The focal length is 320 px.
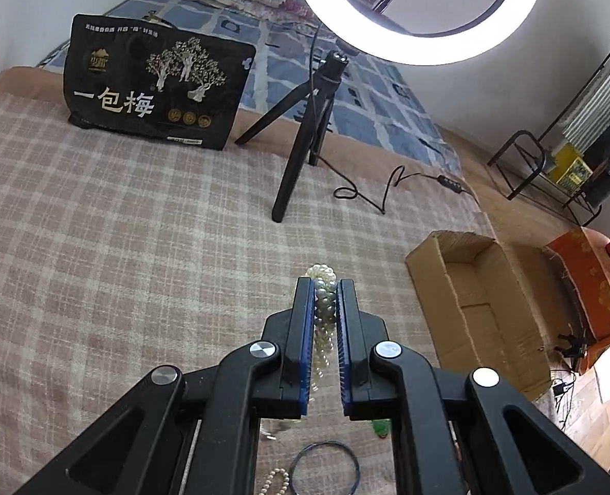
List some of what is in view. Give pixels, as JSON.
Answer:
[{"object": "thick pearl necklace", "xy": [325, 294]}]

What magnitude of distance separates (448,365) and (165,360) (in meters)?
0.306

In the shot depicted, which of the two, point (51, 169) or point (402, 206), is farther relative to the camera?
point (402, 206)

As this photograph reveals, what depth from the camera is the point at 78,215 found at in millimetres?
264

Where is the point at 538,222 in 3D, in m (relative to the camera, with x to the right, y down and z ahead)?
(1.570, -0.121, 1.711)

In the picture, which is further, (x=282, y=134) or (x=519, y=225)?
(x=519, y=225)

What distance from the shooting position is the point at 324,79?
30.6cm

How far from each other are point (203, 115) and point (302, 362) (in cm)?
35.2

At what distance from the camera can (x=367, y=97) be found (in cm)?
75.8

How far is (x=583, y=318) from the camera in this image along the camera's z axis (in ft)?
3.891

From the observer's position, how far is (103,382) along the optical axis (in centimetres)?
20.3

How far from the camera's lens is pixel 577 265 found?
48.67 inches

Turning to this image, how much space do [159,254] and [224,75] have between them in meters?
0.216

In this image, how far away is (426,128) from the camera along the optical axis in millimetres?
819

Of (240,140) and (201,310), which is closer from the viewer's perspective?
(201,310)

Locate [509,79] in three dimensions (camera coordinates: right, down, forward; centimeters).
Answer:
(129.0, -102.3, 148.4)

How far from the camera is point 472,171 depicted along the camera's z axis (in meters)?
1.603

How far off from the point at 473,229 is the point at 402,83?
2.312 ft
